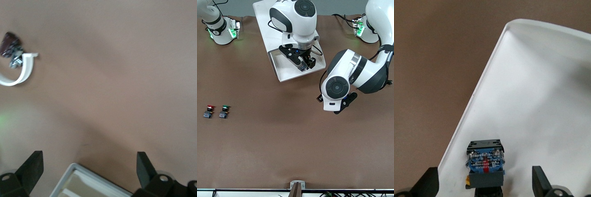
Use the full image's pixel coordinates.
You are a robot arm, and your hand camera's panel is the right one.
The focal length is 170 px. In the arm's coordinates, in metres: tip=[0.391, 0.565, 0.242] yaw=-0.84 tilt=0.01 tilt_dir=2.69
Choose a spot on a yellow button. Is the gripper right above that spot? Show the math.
Yellow button: pixel (485, 166)
Going straight down, the gripper lands at: (486, 166)
Offset right in the image ≈ 0.000 m
Offset up in the image ≈ 0.000 m
Image right, in the arm's axes = (cos(yaw), sin(yaw)) = (cos(-0.84), sin(-0.84)) = (0.667, -0.745)
Image up, in the arm's axes = (-sin(yaw), cos(yaw)) = (0.745, 0.667)
Move = offset right · image right + offset up · image up = 0.000 · (0.667, -0.745) + 0.000 · (0.745, 0.667) = (0.000, 0.000) m
Goal = tip + move = (0.391, 0.565) + (0.000, 0.000) = (0.391, 0.565) m
Length of the move = √(0.000² + 0.000²) = 0.000 m
Lined up (within 0.02 m)? 0.000 < 0.02, so yes
